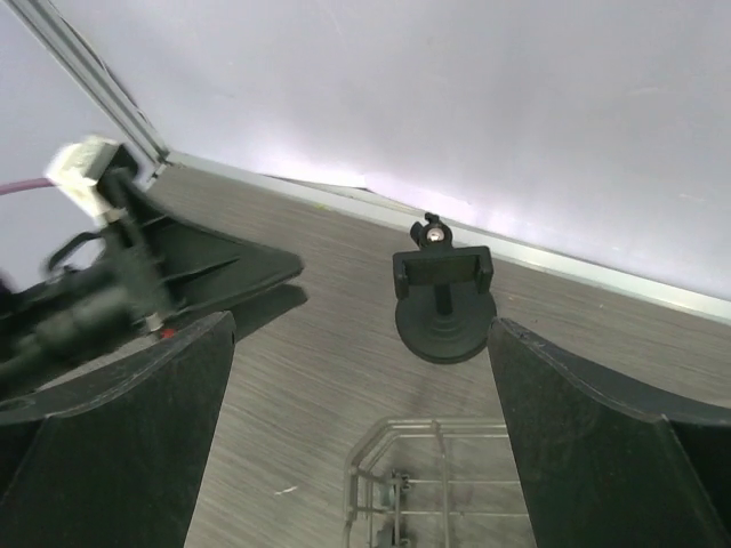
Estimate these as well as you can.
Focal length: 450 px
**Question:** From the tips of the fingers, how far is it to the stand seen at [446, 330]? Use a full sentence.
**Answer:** The gap between the jaw tips and the stand seen at [446, 330] is about 35 centimetres.

